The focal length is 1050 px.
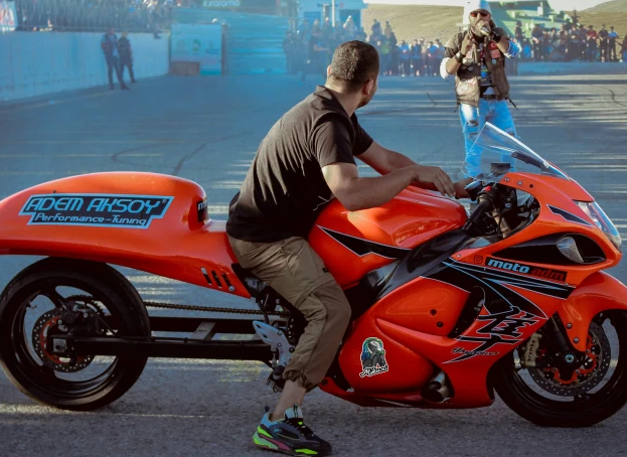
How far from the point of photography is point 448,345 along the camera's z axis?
4292 mm

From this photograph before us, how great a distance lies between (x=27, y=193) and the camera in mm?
4723

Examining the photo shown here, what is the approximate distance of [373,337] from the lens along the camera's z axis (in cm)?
431

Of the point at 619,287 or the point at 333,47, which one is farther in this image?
the point at 333,47

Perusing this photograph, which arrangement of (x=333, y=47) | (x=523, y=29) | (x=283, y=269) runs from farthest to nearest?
1. (x=523, y=29)
2. (x=333, y=47)
3. (x=283, y=269)

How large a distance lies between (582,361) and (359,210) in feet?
3.66

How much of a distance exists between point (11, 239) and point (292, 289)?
1.26 m

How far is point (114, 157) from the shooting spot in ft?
47.3

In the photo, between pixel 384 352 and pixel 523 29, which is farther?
pixel 523 29

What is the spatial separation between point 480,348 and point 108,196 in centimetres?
174

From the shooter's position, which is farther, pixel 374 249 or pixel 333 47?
pixel 333 47

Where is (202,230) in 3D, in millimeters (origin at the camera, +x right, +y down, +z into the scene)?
(-482, 7, 4570)

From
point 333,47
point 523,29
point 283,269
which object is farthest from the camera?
point 523,29

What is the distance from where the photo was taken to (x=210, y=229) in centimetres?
460

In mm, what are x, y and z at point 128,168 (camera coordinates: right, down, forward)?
(-2334, -755, 13201)

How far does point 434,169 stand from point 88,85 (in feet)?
98.6

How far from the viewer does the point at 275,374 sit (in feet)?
14.3

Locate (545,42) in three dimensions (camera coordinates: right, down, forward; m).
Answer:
(12.18, -9.73, 55.28)

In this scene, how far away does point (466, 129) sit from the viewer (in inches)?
402

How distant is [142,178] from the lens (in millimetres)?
4733

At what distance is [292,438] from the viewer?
13.8 feet

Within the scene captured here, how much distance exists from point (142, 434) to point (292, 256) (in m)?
0.99

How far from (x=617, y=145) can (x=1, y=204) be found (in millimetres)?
12456
